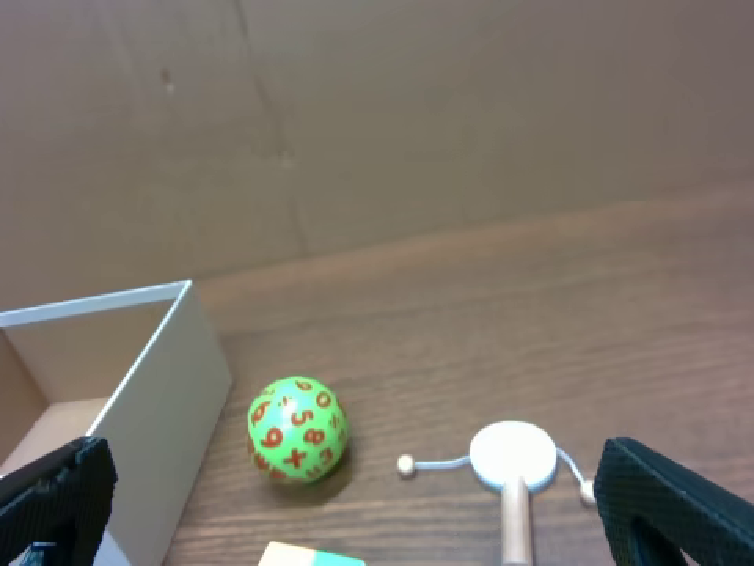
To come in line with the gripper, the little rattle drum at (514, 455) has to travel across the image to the left.
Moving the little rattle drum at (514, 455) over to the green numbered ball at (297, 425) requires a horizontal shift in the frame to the left.
